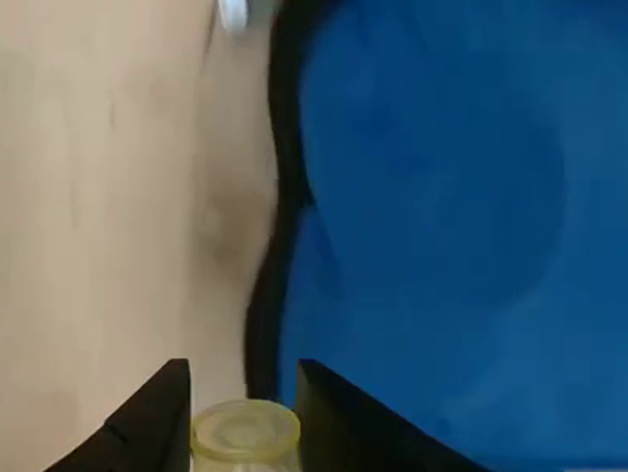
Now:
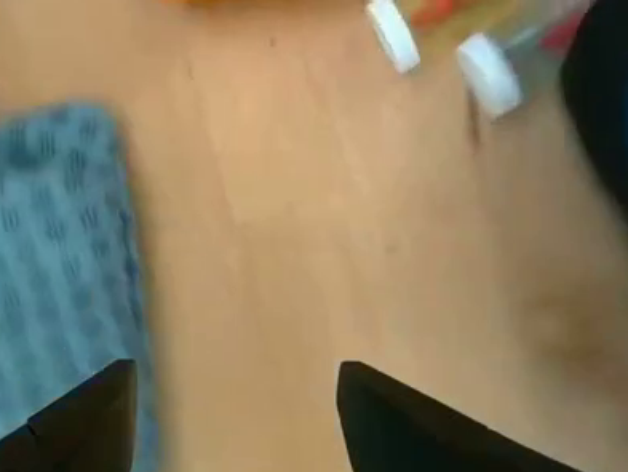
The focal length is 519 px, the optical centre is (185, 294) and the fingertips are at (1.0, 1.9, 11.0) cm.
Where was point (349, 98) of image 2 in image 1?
out of view
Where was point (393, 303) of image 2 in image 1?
[102, 170]
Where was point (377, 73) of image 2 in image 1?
out of view
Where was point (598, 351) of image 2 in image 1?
[233, 249]
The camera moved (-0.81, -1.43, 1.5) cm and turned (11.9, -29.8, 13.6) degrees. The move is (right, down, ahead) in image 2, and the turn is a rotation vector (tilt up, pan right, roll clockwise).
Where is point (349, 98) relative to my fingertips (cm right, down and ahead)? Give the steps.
Same point in image 1: out of view, so can't triangulate
Depth ≈ 20.4 cm
Right of the camera = (x - centre x) × depth / focal length = (349 - 185) × 20.4 / 519 = 6.4 cm
Down from the camera = (y - centre y) × depth / focal length = (98 - 294) × 20.4 / 519 = -7.7 cm
Offset = (right, down, depth) - fingertips = (6.4, -7.7, 20.4) - (1.0, 1.9, 11.0) = (5.4, -9.6, 9.4) cm
Would closing now pinch that exact spot? no
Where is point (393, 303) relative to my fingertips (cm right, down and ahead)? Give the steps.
Same point in image 1: (102, 170)
Lens distortion: small
Corrected for the turn = (102, 170) rotated by (-11.9, 29.8, -13.6) degrees = (363, 269)
Parallax in y = 269 - 303 = -34 px
Pixels from centre = 269 - 294 = -25 px
Depth = (focal length × move down - pixels from centre × move ahead) / parallax = (519 × (-1.43) - (-25) × 1.5) / (-34) = (-742.17 - (-37.5)) / (-34) = -704.67 / (-34) = 20.7 cm
Right of the camera = (x - centre x) × depth / focal length = (393 - 185) × 20.7 / 519 = 8.3 cm
Down from the camera = (y - centre y) × depth / focal length = (303 - 294) × 20.7 / 519 = 0.4 cm
Offset = (right, down, depth) - fingertips = (8.3, 0.4, 20.7) - (1.0, 1.9, 11.0) = (7.3, -1.5, 9.7) cm
Would closing now pinch that exact spot? no
